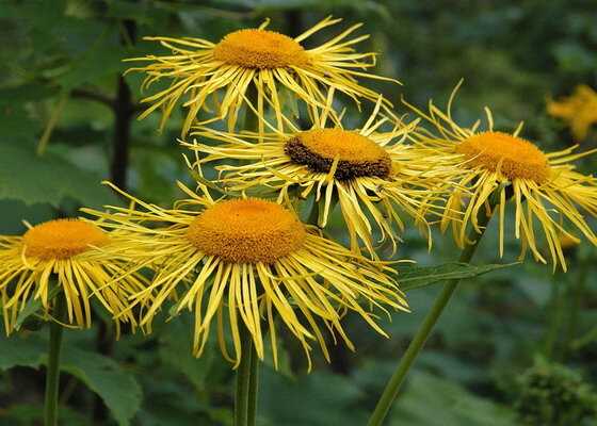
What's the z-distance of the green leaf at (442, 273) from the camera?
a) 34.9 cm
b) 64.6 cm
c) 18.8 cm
a) 34.9 cm
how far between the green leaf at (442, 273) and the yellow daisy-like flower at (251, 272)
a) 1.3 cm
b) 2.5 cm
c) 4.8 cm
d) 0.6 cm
c) 4.8 cm
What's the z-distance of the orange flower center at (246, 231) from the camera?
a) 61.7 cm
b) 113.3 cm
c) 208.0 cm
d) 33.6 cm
d) 33.6 cm
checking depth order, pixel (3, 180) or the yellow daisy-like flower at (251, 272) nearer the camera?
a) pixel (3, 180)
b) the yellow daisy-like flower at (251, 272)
b) the yellow daisy-like flower at (251, 272)
